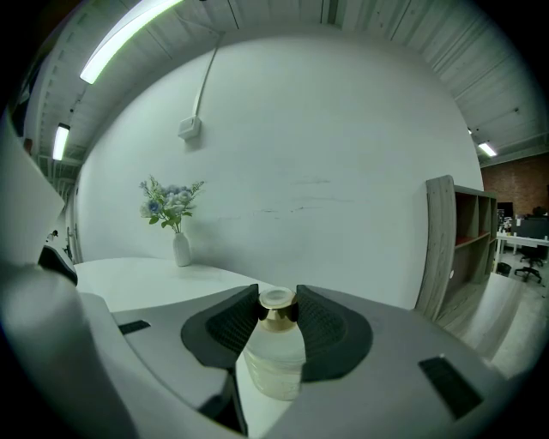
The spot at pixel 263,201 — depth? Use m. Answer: 0.45 m
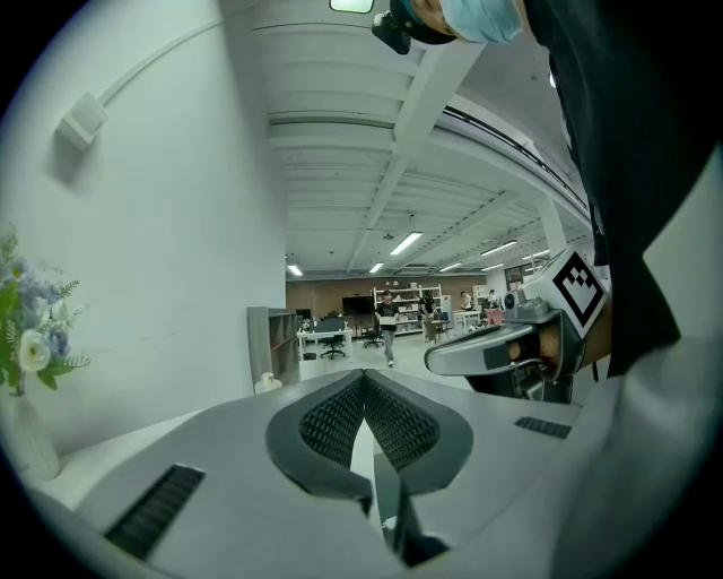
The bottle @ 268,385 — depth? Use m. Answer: 0.36 m
